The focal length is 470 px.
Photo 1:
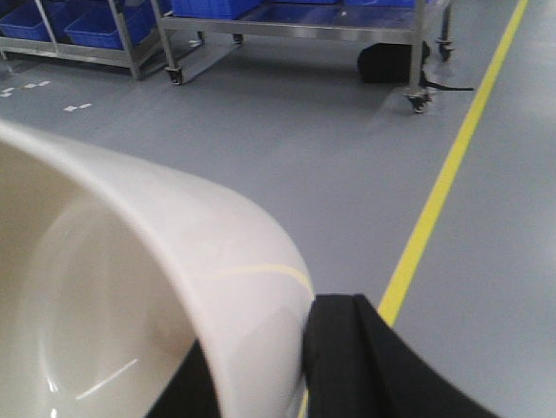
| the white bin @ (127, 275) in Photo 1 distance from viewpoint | 0.5 ft |
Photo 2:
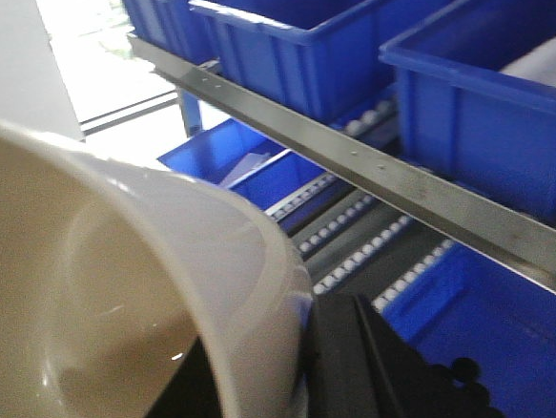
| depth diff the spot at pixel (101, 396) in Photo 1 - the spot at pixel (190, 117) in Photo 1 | -7.4 ft |
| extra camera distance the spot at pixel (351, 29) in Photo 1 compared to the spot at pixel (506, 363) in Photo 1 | 3.2 ft |
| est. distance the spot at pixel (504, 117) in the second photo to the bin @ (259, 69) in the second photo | 1.5 ft |
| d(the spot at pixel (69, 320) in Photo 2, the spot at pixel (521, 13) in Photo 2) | 2.6 ft |
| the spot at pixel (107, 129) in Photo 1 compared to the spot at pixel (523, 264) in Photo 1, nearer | the spot at pixel (523, 264) in Photo 1 |
